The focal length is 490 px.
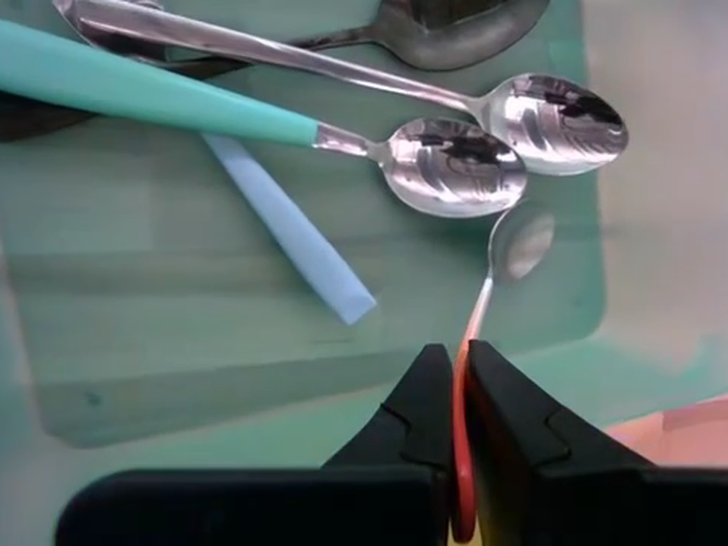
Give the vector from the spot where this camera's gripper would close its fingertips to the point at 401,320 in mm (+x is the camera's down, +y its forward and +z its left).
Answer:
(-1, 89, 5)

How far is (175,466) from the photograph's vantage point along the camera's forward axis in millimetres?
187

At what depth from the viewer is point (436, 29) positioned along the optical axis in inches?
7.06

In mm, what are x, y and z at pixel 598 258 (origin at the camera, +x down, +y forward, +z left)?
(-7, 212, -105)

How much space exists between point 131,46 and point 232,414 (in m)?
0.130

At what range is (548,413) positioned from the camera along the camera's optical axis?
70 millimetres

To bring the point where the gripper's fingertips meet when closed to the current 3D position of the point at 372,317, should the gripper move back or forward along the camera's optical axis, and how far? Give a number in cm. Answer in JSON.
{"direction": "forward", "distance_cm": 8.7}

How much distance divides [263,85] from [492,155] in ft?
0.284

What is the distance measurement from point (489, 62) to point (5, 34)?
0.157m

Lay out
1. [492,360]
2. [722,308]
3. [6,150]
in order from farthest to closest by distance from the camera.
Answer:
[722,308] → [6,150] → [492,360]

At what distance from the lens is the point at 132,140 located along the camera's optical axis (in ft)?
0.573

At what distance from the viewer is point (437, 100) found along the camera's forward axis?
187mm

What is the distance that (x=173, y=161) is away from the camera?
0.584 feet

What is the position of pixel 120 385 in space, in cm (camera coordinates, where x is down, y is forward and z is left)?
(4.0, 18.1, 8.6)

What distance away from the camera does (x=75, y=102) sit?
0.500 ft

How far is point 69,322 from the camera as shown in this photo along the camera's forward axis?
0.579 ft

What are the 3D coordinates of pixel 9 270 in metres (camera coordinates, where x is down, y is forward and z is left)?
(-0.001, 0.172, 0.116)

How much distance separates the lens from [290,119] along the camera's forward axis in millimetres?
169

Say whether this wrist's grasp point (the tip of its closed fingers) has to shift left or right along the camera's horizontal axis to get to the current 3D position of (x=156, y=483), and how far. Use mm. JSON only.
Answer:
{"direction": "left", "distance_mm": 35}

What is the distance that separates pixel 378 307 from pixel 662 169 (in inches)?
5.75

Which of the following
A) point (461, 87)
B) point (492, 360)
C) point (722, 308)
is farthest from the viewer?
point (722, 308)

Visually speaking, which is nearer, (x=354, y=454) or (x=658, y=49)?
(x=354, y=454)

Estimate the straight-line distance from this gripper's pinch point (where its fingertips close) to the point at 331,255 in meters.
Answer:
0.083

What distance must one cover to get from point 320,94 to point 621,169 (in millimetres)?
135

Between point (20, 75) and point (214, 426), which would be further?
point (214, 426)

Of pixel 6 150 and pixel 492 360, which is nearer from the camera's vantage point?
pixel 492 360

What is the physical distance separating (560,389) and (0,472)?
215mm
